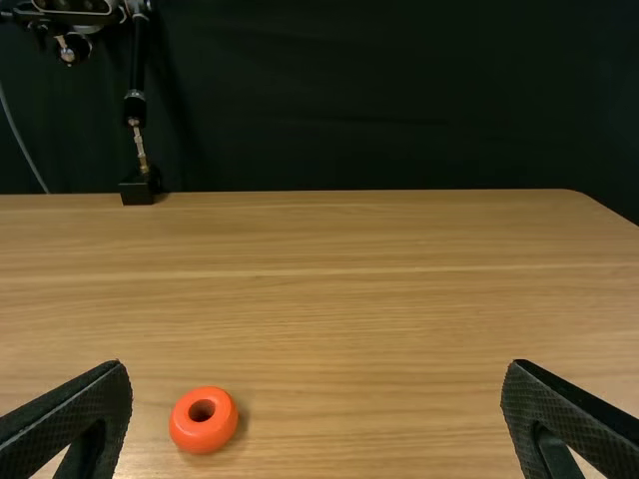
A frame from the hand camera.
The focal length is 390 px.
Estimate how far from the lens the surface at x=168, y=128 is.
Answer: 0.674 m
Does the camera see the surface at x=183, y=260 from a shorter distance than the surface at x=621, y=76?
Answer: yes
Tell me the distance from the viewpoint to the surface at x=180, y=140.
Answer: 0.683 m
How far back from the lens is the surface at x=537, y=43?
Answer: 0.599 m
The surface at x=537, y=43 is how far from the surface at x=183, y=260?
Answer: 0.621 m
What is the Euclidean distance between the surface at x=180, y=140 and the surface at x=621, y=76?
Answer: 0.739 m
